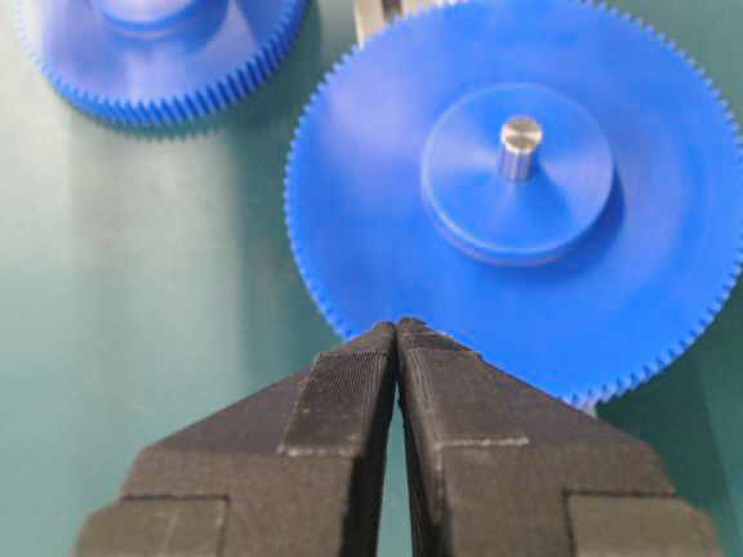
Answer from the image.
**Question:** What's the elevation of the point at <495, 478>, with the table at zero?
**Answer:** 22.8 cm

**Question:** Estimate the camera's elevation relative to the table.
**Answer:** 29.7 cm

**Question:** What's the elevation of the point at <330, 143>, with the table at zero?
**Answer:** 5.5 cm

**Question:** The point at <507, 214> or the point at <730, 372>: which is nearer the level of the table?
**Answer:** the point at <730, 372>

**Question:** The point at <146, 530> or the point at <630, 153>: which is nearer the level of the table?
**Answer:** the point at <630, 153>

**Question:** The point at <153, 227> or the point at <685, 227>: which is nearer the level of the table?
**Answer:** the point at <153, 227>

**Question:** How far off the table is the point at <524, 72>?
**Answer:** 5.3 cm

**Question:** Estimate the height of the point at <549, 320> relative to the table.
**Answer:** 5.2 cm

